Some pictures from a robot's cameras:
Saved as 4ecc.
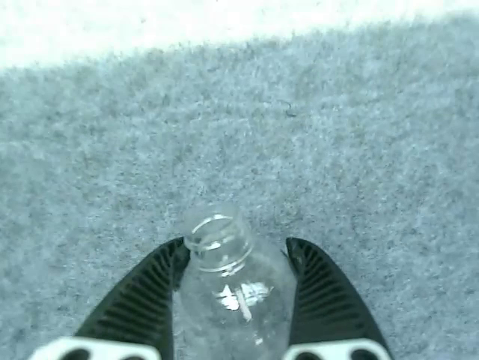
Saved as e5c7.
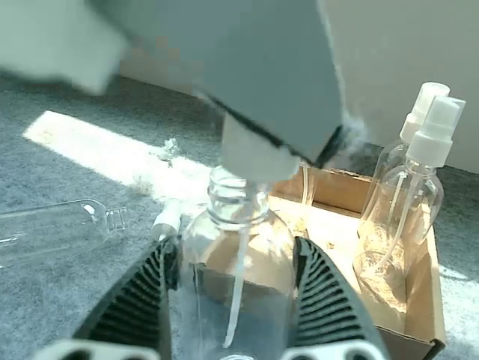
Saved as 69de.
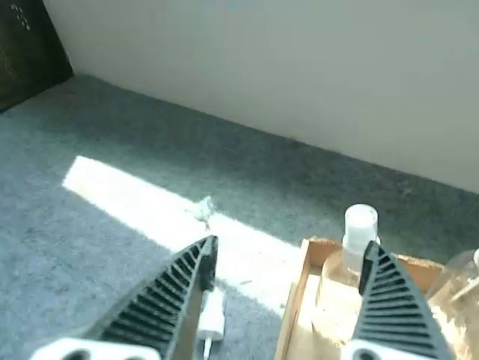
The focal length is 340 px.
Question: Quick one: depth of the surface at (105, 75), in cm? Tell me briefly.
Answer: About 57.0 cm from the camera.

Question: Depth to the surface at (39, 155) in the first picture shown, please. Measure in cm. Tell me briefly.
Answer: 14.5 cm, roughly.

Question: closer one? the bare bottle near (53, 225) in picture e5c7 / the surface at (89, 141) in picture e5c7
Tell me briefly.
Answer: The bare bottle near (53, 225) in picture e5c7 sits closer.

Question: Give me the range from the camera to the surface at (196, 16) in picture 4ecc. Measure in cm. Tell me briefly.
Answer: Roughly 13.3 cm from the viewpoint.

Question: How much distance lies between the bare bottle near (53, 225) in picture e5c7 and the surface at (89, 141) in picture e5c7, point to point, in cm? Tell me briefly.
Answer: 14.8 cm

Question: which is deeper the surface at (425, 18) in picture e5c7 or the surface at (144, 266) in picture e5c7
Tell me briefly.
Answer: The surface at (425, 18) in picture e5c7, I'd say.

